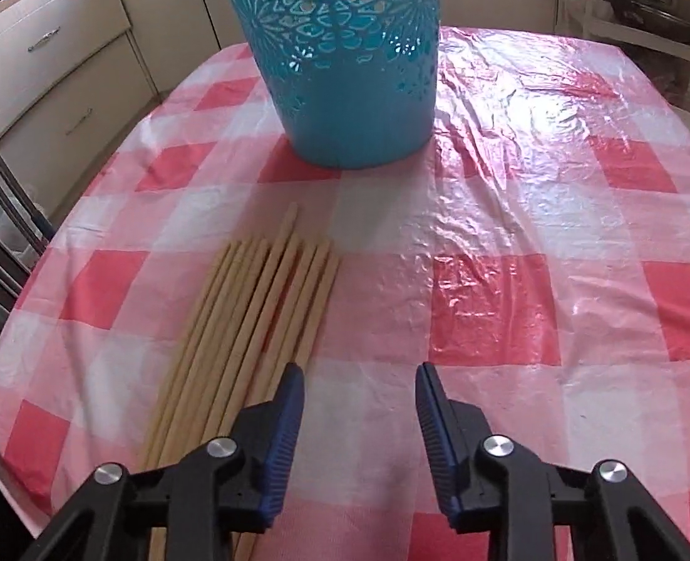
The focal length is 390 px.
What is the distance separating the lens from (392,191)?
20.9 centimetres

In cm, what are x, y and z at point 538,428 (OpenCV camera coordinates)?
(6.9, 5.4, 11.9)

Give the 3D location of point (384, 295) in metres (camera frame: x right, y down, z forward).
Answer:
(0.017, 0.007, 0.169)

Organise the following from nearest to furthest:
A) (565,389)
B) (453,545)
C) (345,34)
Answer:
(453,545), (565,389), (345,34)

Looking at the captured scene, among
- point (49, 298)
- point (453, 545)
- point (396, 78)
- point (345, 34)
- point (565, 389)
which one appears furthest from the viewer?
point (49, 298)

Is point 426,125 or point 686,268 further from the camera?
point 426,125

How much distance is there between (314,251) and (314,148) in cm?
7.2

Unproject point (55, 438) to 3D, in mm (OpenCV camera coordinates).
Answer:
(-151, 81, 145)

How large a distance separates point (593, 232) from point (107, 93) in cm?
150.2

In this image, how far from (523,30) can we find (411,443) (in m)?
1.19

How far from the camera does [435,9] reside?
162 mm

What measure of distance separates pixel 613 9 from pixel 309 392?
1.03m

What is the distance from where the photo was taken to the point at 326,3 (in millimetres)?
138

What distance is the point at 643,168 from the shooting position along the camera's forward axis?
188 mm

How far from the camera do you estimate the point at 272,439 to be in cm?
8.3

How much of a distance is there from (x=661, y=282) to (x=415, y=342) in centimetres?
12.8

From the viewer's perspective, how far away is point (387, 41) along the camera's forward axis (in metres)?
0.16

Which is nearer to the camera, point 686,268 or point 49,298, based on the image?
point 686,268

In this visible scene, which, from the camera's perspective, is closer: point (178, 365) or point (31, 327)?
point (178, 365)

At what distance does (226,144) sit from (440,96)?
0.551ft

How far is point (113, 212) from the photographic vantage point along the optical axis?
249 millimetres

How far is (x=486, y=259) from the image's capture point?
17.1cm

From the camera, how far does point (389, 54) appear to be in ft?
0.54
